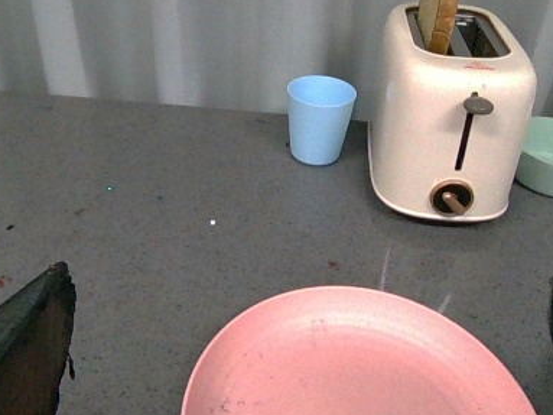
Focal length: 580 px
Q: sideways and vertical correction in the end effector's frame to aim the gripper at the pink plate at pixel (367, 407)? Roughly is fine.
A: right: 7 cm; down: 27 cm
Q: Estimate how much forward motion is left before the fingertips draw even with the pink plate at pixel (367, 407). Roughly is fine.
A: about 18 cm
